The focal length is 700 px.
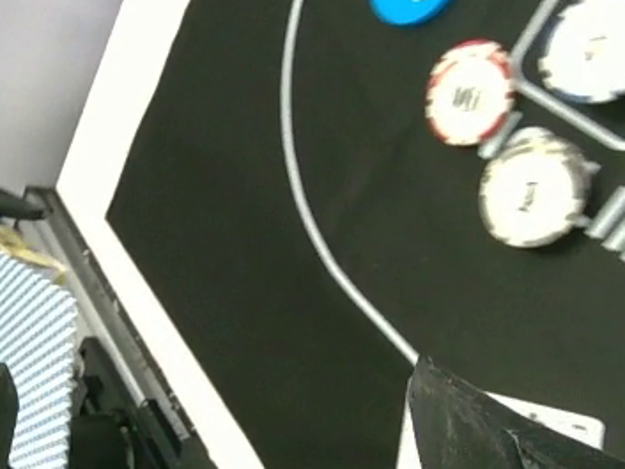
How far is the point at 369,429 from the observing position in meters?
0.348

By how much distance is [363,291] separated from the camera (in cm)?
35.8

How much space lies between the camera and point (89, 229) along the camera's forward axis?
1.868 feet

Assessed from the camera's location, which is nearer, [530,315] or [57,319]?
[57,319]

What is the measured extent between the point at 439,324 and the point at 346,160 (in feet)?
0.334

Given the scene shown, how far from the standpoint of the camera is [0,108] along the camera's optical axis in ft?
1.956

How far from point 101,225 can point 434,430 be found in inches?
18.38

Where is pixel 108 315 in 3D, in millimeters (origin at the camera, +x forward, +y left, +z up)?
(543, 164, -65)

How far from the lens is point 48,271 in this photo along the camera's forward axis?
190mm

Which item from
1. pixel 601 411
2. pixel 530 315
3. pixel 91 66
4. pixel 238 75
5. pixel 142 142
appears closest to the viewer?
pixel 601 411

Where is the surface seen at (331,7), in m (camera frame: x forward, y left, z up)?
(0.387, -0.010, 0.122)

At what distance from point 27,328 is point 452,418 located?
127mm

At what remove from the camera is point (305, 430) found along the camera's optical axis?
379mm

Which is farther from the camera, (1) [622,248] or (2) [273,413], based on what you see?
(2) [273,413]

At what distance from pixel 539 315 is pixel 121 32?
39.9 cm

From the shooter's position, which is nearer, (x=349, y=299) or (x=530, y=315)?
(x=530, y=315)

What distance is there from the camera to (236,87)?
0.440 m

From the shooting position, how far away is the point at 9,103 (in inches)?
23.57

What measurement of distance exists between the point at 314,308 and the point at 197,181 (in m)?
0.136

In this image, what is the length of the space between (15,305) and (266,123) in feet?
0.809

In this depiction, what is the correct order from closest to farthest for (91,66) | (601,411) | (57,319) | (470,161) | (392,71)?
(57,319), (601,411), (470,161), (392,71), (91,66)

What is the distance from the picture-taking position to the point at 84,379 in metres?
0.538

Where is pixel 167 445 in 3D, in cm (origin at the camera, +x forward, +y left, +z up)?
(47.7, 10.3, -14.9)
